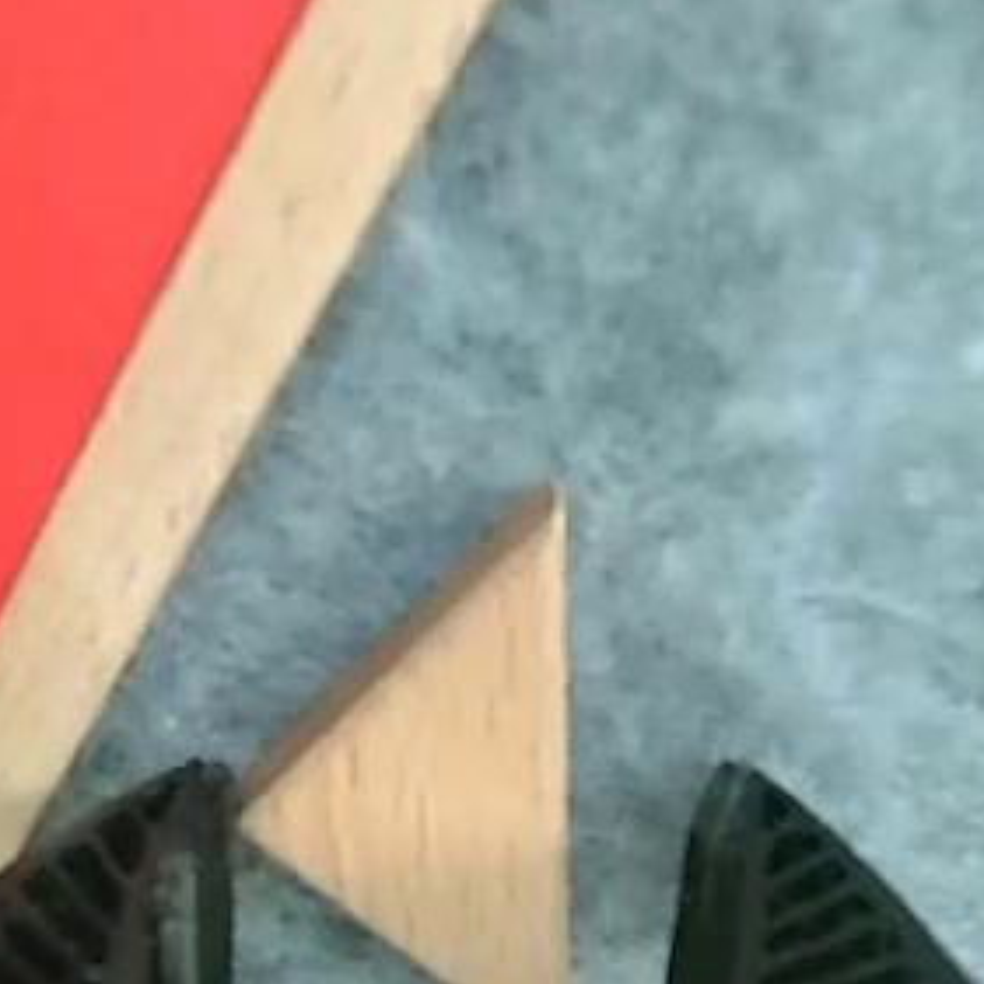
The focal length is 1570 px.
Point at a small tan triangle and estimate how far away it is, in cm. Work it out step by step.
Location: (411, 796)
Endpoints: (249, 782), (564, 777)
Size in pixels = sqrt((564 - 249)**2 + (782 - 777)**2) = 315 px
Physical size ~ 2.3 cm
Distance from the camera = focal length * physical size / size in pixels = 1570 * 2.3 / 315 = 11.5 cm
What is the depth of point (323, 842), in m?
0.113
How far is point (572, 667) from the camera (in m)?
0.120
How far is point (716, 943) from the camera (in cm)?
10.6
